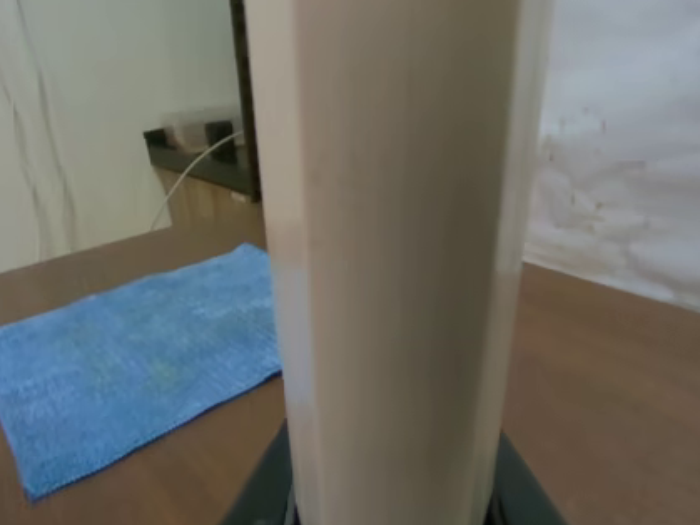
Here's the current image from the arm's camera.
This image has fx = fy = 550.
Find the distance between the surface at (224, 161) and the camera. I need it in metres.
1.373

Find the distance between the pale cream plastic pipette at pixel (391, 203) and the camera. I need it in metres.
0.051

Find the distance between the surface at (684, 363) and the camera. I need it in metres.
0.392

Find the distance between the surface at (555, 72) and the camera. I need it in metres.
0.508

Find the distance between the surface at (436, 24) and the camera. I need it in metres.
0.045

